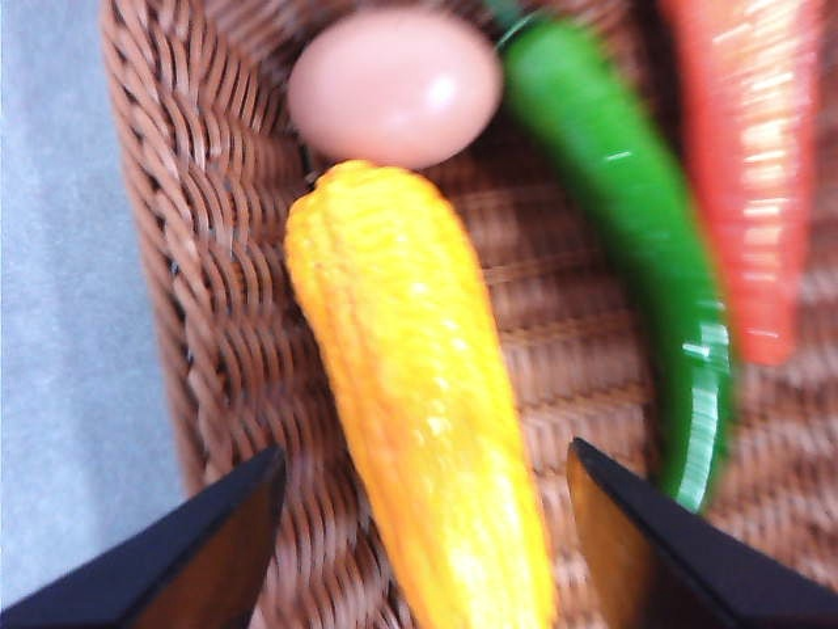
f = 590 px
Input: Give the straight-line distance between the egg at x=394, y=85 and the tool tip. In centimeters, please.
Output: around 9.9 centimeters
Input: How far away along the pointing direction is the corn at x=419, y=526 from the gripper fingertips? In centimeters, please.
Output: around 0.9 centimeters
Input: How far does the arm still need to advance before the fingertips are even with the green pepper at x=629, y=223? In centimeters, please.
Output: around 6.1 centimeters
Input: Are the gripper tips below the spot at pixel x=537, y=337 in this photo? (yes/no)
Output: yes
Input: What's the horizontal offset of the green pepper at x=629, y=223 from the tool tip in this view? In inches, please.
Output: 2.2 inches to the right
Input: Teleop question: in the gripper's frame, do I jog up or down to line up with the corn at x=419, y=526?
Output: down
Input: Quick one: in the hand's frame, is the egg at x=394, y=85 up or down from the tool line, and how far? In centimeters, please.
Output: 7.3 centimeters up
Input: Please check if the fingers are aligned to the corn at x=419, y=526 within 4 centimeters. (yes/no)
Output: yes
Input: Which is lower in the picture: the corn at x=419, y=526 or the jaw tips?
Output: the corn at x=419, y=526
